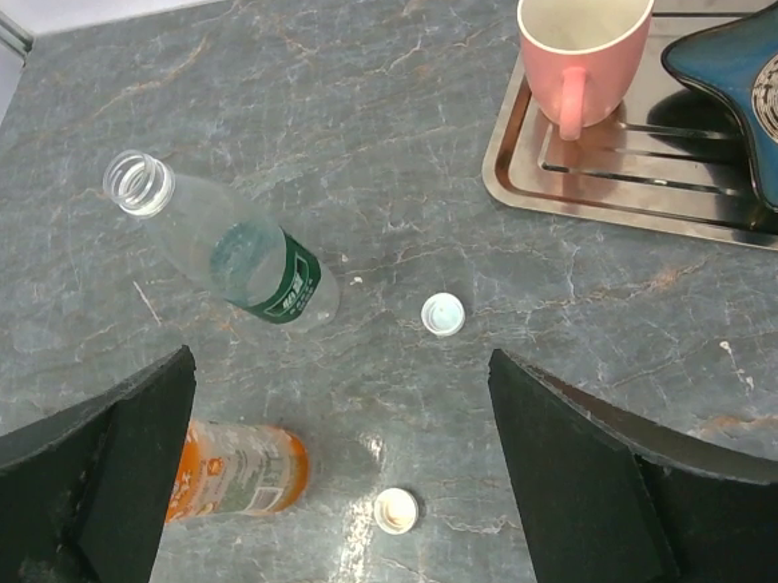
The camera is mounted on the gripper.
On the image's horizontal axis, does the pink mug fall left or right of the bottle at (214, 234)?
a) left
b) right
b
On screen, is the pink mug positioned down or up compared with the bottle?
a) up
b) down
a
